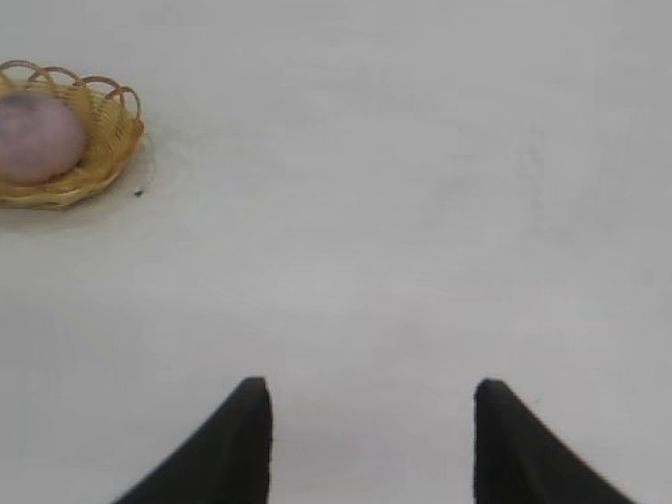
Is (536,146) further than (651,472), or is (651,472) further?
(536,146)

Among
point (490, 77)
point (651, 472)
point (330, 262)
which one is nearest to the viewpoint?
point (651, 472)

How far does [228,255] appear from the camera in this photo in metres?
0.42

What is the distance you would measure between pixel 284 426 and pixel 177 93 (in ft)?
0.96

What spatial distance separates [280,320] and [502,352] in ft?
0.41

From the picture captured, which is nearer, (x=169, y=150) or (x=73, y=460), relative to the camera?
(x=73, y=460)

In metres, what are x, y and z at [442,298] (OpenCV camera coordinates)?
(0.062, 0.027, 0.400)

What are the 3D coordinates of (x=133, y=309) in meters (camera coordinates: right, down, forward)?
(-0.114, 0.032, 0.400)

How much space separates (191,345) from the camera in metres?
0.38

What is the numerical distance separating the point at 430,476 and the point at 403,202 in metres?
0.18

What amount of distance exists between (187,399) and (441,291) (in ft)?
0.50

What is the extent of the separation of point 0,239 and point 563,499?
42.5 centimetres

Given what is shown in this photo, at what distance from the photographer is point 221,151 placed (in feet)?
1.60

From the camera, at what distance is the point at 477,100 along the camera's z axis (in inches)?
20.63

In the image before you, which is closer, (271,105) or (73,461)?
(73,461)

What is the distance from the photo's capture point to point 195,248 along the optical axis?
42.9 cm

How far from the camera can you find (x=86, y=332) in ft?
1.28

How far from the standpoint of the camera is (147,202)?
45.6 cm

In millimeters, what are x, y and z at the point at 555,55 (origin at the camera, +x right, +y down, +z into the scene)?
(181, -161, 561)

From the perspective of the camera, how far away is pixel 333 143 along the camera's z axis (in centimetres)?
49.3

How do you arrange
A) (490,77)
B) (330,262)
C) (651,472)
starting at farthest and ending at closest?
(490,77) > (330,262) > (651,472)

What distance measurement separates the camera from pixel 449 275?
1.347 feet

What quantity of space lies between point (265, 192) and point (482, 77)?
0.681ft
